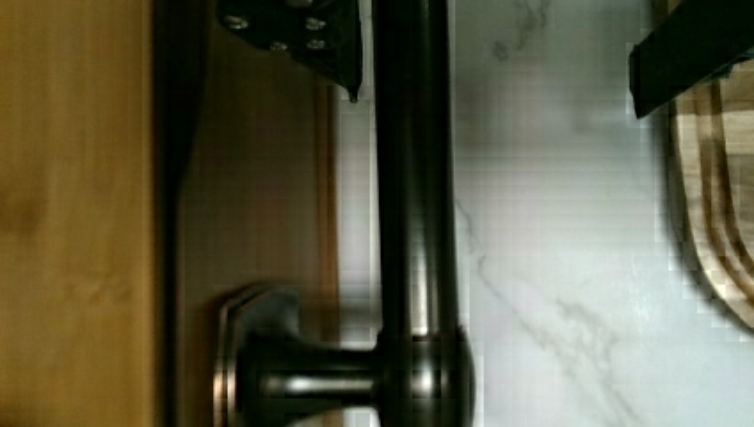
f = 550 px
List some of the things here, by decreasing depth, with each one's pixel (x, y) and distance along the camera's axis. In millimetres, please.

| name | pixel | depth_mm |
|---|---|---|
| wooden cutting board | [712, 125] | 194 |
| black metal handle | [418, 370] | 144 |
| wooden cabinet door | [155, 164] | 117 |

